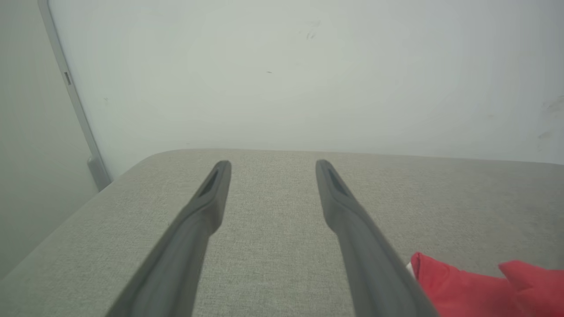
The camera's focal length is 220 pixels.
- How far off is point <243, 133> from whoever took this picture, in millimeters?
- 681mm
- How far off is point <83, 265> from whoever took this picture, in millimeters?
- 242mm
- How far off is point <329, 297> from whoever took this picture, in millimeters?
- 211mm
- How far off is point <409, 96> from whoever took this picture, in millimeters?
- 599mm
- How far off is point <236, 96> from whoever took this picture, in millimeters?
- 633mm
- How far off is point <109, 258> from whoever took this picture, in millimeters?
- 250mm
